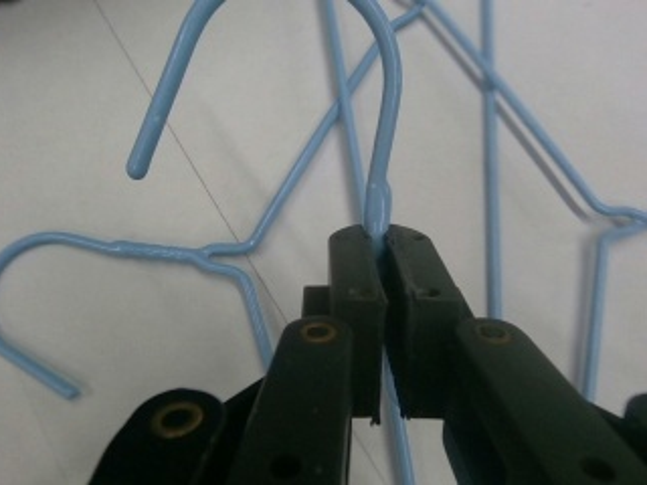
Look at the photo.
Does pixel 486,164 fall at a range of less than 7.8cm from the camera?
no
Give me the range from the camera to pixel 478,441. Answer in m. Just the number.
0.062
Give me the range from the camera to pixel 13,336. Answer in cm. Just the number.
16.5
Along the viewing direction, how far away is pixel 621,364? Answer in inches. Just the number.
6.8
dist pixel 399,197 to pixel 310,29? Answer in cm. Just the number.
9.3
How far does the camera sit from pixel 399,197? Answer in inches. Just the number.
7.4
